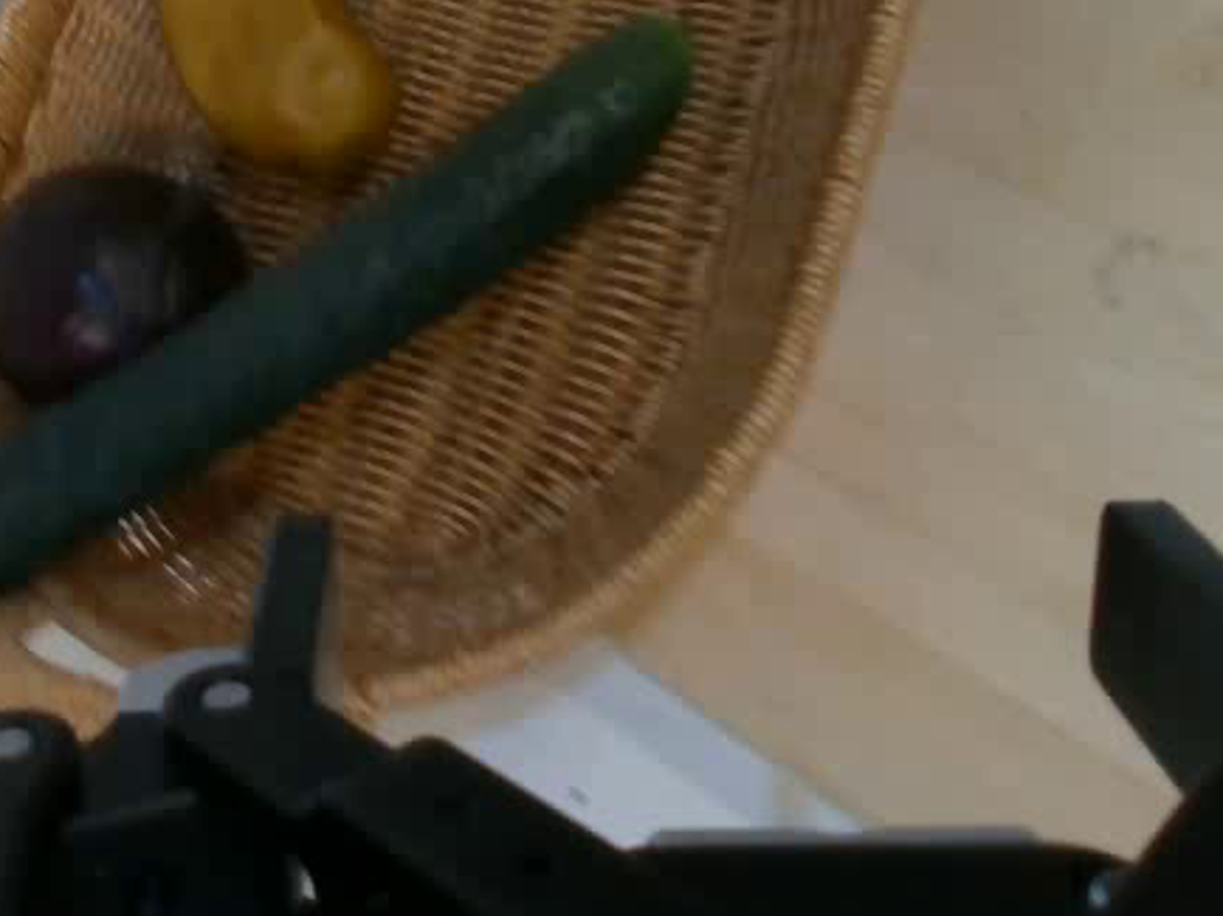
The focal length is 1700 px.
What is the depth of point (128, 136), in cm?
55.6
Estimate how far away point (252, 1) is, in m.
0.52
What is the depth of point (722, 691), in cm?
44.3
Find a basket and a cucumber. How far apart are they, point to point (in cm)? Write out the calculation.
Basket: pixel (897, 15), depth ≈ 41.9 cm
Cucumber: pixel (249, 353), depth ≈ 44.5 cm
Difference in the image plane ≈ 18.2 cm
Depth difference = 44.5 − 41.9 = 2.6 cm
Total distance = √(difference in the image plane² + depth difference²) = √(18.2² + 2.6²) = 18.4 cm
